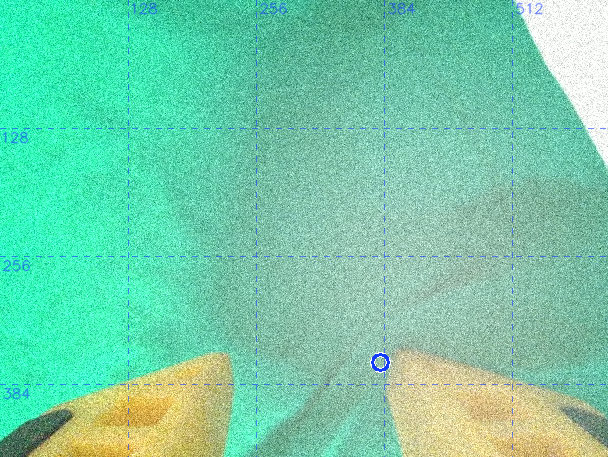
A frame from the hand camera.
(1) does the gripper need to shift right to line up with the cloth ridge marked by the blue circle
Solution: yes
